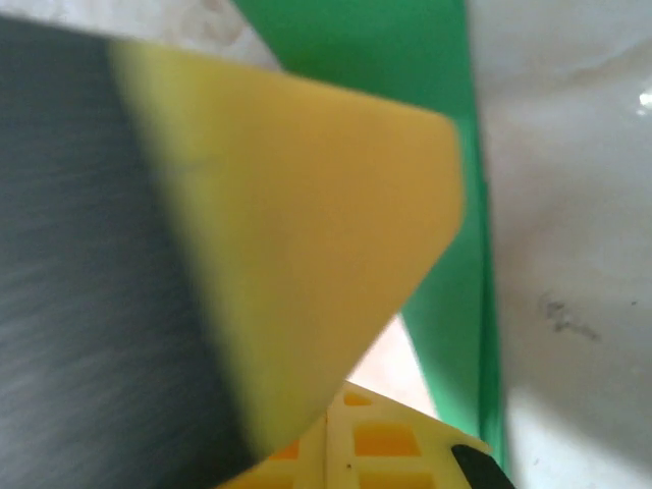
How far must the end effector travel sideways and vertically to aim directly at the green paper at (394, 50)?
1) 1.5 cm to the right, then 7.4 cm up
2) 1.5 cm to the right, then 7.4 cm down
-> 1)
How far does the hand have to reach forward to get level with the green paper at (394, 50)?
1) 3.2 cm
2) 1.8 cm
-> 1)
